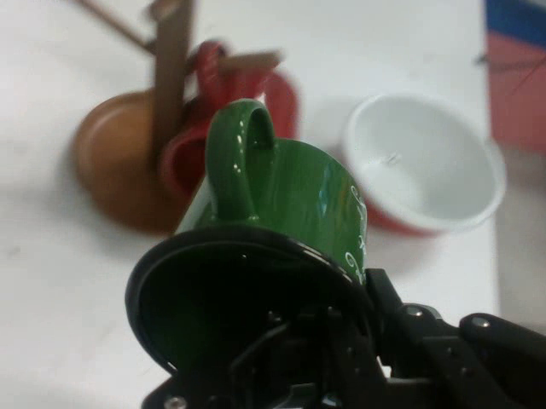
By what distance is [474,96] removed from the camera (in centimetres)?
60.5

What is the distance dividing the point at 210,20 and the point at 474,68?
0.323 meters

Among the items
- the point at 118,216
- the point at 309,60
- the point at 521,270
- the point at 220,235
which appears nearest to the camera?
the point at 220,235

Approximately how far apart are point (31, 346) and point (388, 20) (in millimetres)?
526

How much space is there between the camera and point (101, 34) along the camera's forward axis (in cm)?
50.7

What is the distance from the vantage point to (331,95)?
550 millimetres

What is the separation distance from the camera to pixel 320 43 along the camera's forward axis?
1.919ft

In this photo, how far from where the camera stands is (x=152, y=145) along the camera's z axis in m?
0.400

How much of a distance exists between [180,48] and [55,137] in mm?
187

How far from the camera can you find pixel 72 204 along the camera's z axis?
16.43 inches

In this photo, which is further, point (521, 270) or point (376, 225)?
point (521, 270)

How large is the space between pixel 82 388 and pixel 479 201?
35.3cm

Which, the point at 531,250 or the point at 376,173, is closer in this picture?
the point at 376,173

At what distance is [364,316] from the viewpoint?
14.5 cm

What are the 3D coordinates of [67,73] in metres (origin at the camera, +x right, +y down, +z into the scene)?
(-0.188, -0.119, 0.476)

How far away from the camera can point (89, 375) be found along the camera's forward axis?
36.1cm

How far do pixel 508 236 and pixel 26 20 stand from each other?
119.8 cm

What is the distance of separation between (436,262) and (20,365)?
355 mm

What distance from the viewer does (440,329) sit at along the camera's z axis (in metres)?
0.131

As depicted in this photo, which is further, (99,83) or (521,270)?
(521,270)

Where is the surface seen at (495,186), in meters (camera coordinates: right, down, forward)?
(0.195, -0.016, 0.459)

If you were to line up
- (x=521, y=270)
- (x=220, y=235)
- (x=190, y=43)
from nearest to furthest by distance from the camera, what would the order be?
(x=220, y=235)
(x=190, y=43)
(x=521, y=270)

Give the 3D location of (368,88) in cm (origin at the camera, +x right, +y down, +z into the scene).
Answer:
(10.5, -12.8, 56.8)
